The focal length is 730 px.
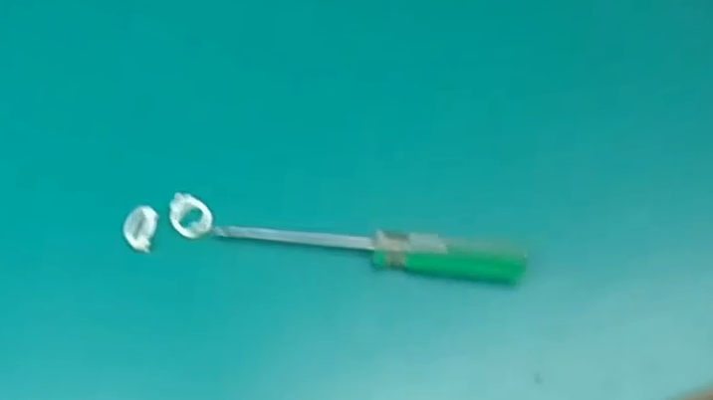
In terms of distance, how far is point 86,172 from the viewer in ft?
1.265

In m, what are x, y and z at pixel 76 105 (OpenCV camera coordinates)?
(-0.149, -0.050, 0.387)

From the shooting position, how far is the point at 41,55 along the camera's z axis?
38.0cm

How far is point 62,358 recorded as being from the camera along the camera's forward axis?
36.2cm

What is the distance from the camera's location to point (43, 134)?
1.232ft

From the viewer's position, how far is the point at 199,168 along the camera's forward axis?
418 mm

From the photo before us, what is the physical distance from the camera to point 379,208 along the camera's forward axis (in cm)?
42.9

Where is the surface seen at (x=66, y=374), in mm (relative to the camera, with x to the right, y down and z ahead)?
(-144, 87, 361)

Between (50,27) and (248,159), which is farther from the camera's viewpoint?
(248,159)

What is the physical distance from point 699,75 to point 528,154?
0.322 ft

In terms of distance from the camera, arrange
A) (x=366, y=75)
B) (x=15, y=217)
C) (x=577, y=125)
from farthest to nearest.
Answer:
(x=366, y=75)
(x=577, y=125)
(x=15, y=217)

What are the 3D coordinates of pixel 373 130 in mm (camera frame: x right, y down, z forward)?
(11, -42, 438)

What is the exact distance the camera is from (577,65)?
1.304ft

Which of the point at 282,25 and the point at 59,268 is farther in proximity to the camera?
the point at 282,25

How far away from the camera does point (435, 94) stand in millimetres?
434

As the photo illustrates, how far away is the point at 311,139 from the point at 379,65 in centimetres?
6.2

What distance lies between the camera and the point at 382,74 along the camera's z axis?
0.440 m

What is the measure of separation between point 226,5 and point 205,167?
0.318 ft

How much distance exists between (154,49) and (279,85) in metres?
0.074

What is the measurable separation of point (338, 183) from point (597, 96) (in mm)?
154

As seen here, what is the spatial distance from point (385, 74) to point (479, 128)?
0.066 meters

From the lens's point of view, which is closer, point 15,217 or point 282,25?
point 15,217

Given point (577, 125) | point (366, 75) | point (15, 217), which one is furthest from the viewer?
point (366, 75)
